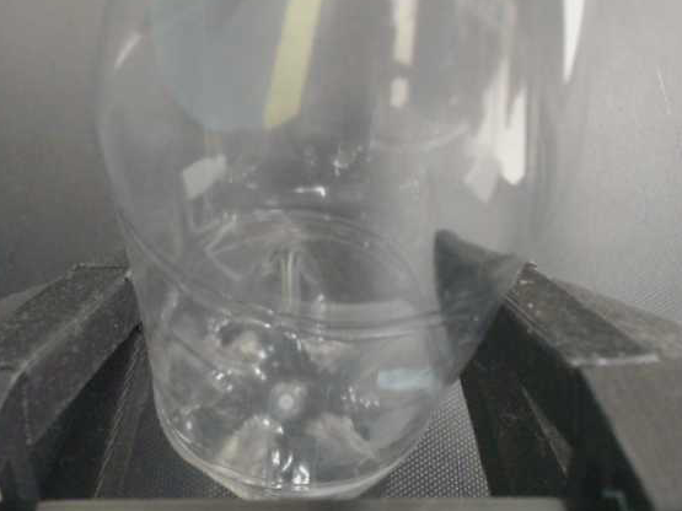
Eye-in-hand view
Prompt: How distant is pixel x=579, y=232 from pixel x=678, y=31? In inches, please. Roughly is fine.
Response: Approx. 3 in.

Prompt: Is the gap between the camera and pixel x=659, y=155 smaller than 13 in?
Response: Yes.

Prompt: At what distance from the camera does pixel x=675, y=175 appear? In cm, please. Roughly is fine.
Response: Approx. 20 cm.

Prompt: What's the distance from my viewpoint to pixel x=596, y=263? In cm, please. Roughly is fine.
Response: Approx. 19 cm.

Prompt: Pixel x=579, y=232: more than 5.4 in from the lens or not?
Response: Yes.

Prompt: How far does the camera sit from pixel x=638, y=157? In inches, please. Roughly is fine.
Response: Approx. 8 in.

